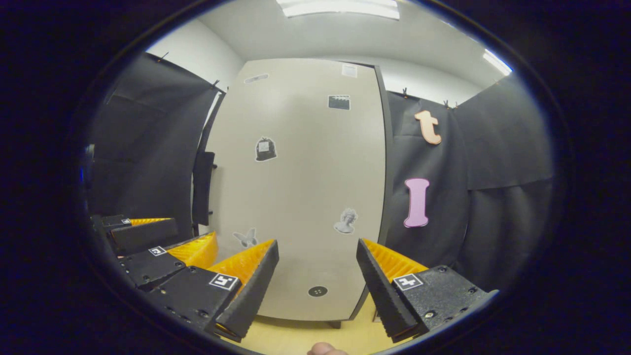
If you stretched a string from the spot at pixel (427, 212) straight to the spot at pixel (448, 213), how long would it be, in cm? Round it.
16 centimetres
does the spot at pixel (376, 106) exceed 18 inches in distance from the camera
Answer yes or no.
no
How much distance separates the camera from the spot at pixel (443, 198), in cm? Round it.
65 centimetres
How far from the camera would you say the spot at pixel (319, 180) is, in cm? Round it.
25 centimetres
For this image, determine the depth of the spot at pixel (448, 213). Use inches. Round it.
25 inches
